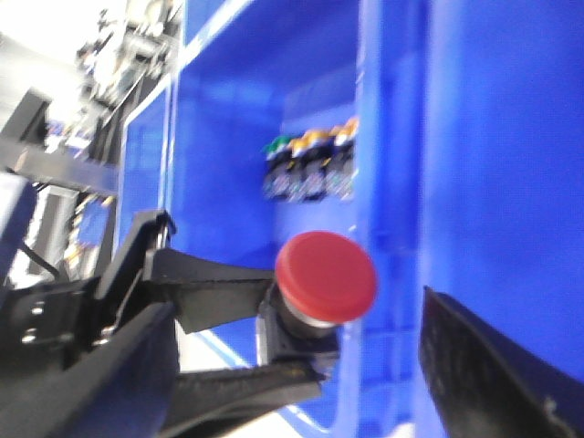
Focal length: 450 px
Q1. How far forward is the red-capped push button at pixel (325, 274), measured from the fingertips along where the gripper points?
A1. Around 1.1 in.

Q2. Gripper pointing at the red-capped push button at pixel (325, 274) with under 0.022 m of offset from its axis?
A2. Yes.

